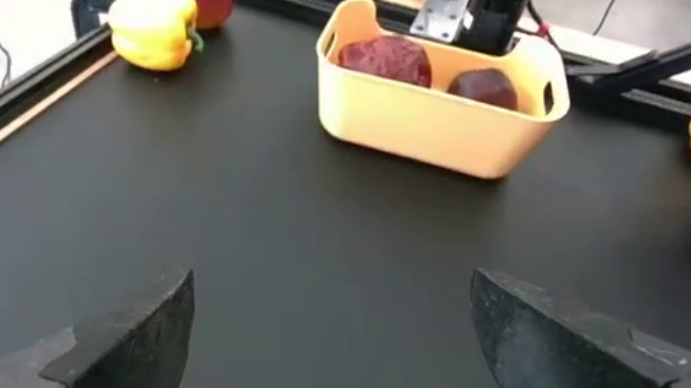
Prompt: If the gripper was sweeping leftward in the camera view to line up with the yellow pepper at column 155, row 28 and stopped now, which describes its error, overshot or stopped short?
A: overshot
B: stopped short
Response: B

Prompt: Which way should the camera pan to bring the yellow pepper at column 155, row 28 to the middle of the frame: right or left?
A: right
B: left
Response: B

